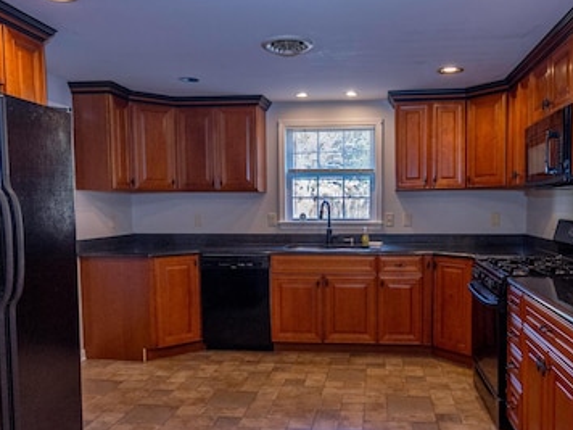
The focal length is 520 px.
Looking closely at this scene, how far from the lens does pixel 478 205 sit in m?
4.48

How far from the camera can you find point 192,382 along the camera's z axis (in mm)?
3685

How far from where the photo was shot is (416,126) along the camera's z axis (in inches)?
166

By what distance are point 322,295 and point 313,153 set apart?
139cm

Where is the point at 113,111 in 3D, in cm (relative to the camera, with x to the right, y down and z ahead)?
(-134, -80, 435)

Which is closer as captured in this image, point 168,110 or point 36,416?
point 36,416

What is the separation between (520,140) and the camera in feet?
11.4

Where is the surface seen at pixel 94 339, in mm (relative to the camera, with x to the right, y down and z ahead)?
(-1525, 1007, 4336)

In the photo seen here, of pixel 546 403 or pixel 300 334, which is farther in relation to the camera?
pixel 300 334

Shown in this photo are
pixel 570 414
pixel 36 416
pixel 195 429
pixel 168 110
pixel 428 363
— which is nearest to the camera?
pixel 570 414

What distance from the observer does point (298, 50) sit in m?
3.23

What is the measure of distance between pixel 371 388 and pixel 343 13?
2327 mm

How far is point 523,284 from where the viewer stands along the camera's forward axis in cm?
234

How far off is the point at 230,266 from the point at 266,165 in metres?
1.05

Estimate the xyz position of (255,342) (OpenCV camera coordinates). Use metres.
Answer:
(-0.25, 1.07, 4.36)

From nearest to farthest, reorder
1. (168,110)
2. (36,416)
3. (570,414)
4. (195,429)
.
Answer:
1. (570,414)
2. (36,416)
3. (195,429)
4. (168,110)

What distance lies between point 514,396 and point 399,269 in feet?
5.62

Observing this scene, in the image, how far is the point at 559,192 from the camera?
11.7ft

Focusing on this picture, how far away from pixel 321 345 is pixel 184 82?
234 centimetres

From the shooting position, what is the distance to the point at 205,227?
5.03 metres

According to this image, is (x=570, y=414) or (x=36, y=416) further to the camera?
(x=36, y=416)

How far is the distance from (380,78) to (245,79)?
1.01m

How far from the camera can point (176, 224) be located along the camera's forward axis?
5.08 m
